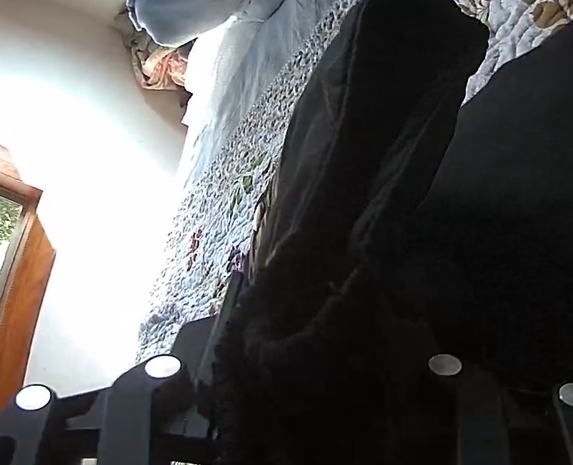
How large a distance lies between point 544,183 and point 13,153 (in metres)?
2.00

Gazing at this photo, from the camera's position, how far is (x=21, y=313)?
1434 mm

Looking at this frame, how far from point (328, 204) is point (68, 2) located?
266.8 cm

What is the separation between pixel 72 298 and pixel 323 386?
173.2cm

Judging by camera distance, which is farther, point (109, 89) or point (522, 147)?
point (109, 89)

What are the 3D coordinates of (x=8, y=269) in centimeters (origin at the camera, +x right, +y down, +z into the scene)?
(-111.1, 18.6, 150.4)

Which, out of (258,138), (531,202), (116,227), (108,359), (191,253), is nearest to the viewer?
(531,202)

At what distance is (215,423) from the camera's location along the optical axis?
0.08 meters

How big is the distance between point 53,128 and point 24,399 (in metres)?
2.07

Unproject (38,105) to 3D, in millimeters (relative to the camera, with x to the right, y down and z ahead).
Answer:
(-1188, -563, 1785)

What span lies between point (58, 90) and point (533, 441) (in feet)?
7.46

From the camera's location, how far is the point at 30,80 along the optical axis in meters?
1.80

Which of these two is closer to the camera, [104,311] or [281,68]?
[281,68]

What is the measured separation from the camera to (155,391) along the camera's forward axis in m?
0.08

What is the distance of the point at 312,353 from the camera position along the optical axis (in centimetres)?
8.1

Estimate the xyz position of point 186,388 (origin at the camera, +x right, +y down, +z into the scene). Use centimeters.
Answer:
(-2.0, 3.2, 8.4)

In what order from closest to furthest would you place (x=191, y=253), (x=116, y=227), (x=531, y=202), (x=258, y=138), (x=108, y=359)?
(x=531, y=202) < (x=258, y=138) < (x=191, y=253) < (x=108, y=359) < (x=116, y=227)

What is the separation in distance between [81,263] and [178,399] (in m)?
1.77

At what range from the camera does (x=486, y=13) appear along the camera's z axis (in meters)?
0.29

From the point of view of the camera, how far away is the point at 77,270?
163.3 centimetres

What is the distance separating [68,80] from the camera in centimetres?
192.2

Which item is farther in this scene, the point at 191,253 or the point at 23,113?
the point at 23,113

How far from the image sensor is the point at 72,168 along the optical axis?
1779 millimetres
